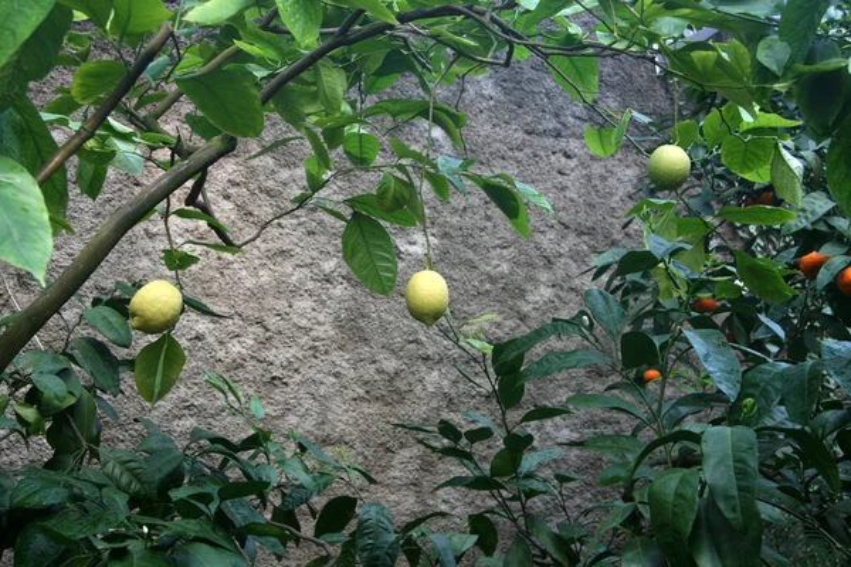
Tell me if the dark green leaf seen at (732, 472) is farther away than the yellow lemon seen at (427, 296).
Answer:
no
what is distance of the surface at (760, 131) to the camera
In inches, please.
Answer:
74.0 in
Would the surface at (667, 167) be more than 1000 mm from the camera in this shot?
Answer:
yes
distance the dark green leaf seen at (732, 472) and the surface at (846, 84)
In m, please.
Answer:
0.507 m
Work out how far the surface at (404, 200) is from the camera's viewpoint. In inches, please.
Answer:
77.2 in
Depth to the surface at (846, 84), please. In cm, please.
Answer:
158.8 cm
